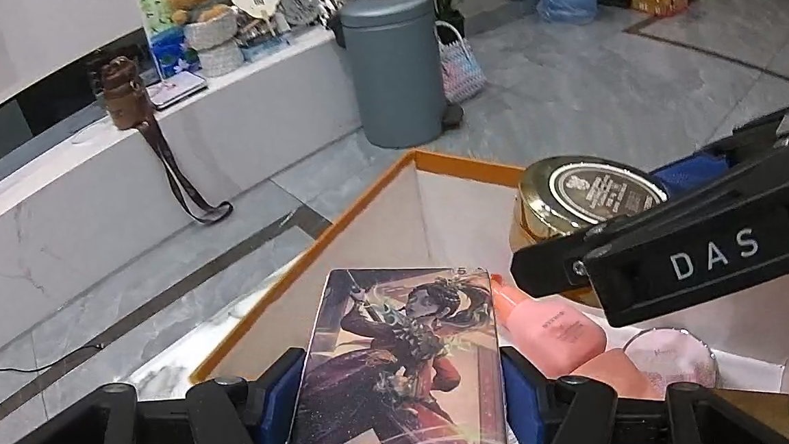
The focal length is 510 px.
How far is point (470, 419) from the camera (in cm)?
12.0
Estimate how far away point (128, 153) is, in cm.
107.1
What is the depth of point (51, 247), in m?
1.011
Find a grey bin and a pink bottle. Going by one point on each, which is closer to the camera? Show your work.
Grey bin: pixel (390, 40), depth ~ 118.2 cm
Pink bottle: pixel (557, 336), depth ~ 28.8 cm
Depths: 28.8 < 118.2
Closer: pink bottle
